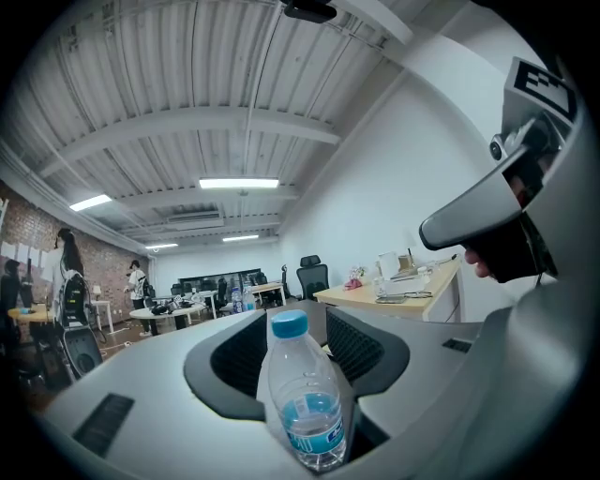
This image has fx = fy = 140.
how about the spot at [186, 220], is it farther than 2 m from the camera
yes
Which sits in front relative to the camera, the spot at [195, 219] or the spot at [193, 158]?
the spot at [193, 158]
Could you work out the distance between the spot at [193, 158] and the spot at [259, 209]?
2.56 m
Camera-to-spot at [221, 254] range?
4.52 m
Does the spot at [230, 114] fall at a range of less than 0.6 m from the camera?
no
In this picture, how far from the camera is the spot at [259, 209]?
4.34 m
